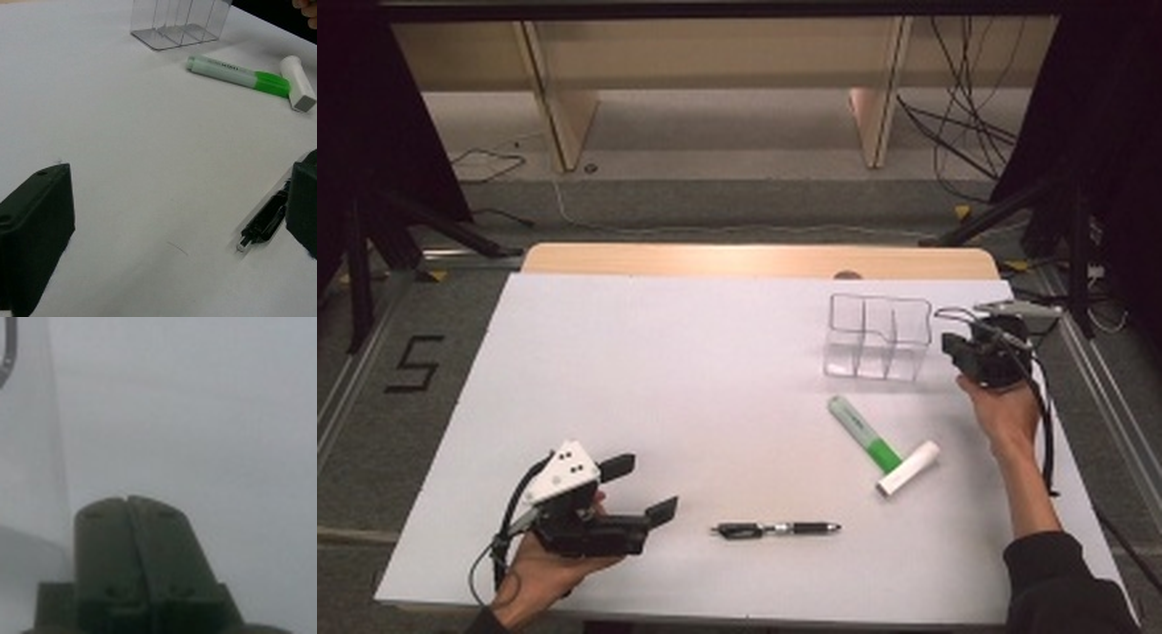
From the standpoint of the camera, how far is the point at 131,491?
0.637 feet

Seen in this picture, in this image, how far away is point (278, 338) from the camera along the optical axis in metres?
0.240

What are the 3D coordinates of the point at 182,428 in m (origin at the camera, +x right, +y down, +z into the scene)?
(0.007, -0.015, 0.211)

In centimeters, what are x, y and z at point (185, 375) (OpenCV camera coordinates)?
(0.9, -3.6, 22.7)

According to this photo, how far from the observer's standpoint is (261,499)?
0.194m

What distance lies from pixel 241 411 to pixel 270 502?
3.8 cm

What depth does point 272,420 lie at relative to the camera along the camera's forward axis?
215mm

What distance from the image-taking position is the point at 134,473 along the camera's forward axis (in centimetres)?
19.9

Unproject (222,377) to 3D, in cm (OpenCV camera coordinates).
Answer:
(2.2, -3.4, 22.6)

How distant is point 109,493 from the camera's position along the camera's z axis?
0.193 metres

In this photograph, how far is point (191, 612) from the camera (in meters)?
0.077

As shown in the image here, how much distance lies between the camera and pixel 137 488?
19.5cm

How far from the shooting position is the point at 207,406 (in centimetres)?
21.8
